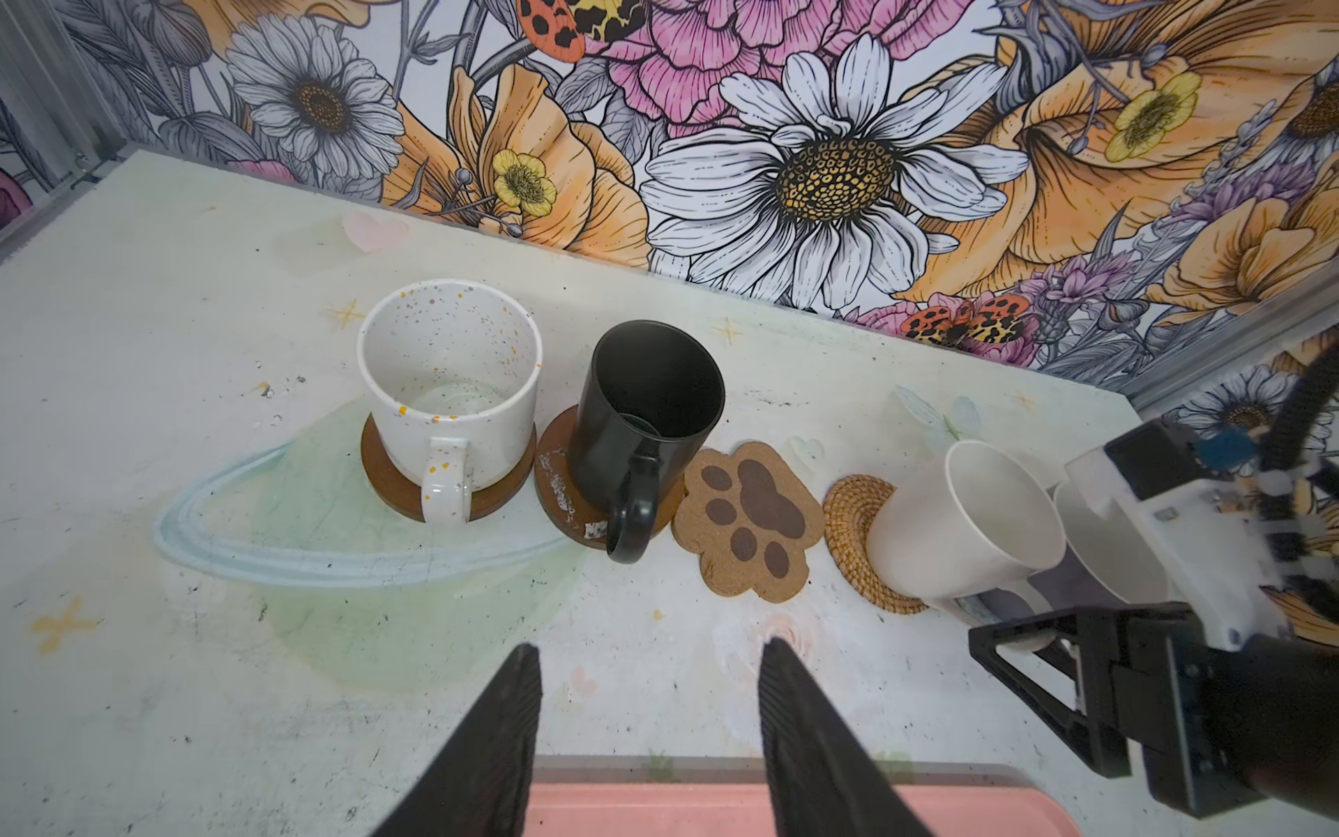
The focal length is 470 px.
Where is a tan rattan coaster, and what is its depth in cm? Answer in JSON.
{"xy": [855, 536], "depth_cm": 37.4}
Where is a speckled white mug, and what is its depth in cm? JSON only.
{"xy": [448, 391], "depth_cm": 32.0}
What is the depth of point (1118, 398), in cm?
62.0
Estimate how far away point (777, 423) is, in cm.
42.5
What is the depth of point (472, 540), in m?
0.296
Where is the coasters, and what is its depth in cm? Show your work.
Pixel: (750, 522)
Edge pixels: (683, 501), (817, 542)
Span in pixels = √((817 - 683)² + (542 - 501)²) = 140 px
True span ≈ 10.9 cm
Distance from the camera = focal length · true span / span in pixels = 470 · 10.9 / 140 = 36.6 cm
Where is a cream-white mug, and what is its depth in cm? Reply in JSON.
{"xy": [963, 522], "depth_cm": 27.6}
